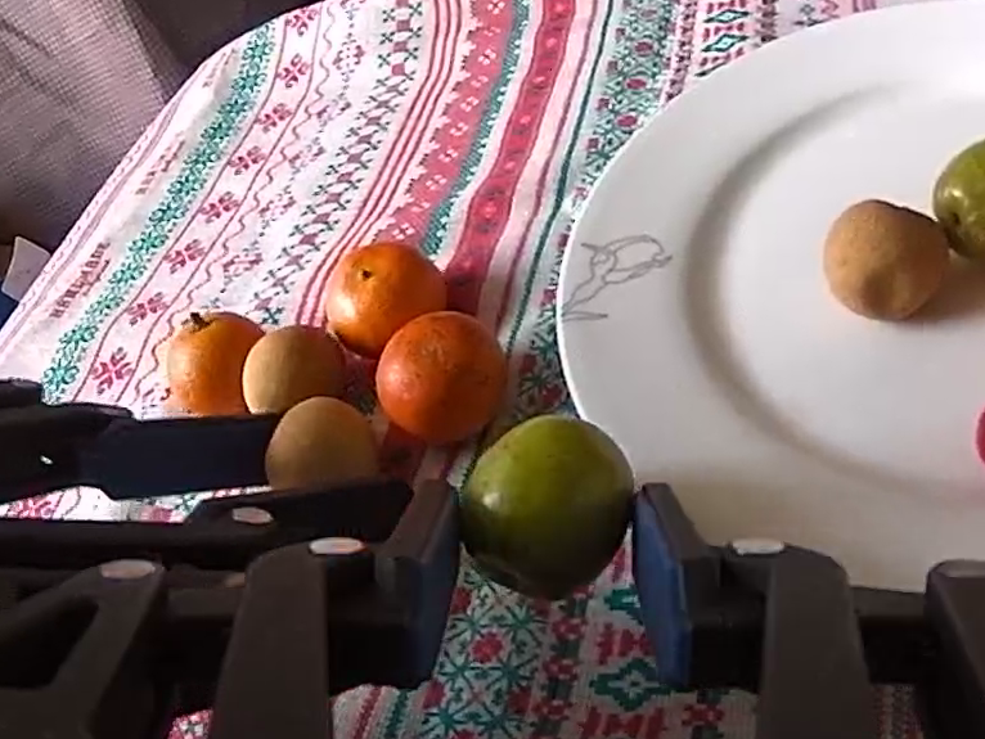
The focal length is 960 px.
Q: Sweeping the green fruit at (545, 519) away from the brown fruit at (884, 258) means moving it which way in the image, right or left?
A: left
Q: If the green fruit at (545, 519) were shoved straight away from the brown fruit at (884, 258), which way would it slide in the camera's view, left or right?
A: left
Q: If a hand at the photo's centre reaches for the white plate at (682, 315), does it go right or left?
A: right
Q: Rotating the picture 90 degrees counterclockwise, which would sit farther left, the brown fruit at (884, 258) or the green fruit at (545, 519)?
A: the brown fruit
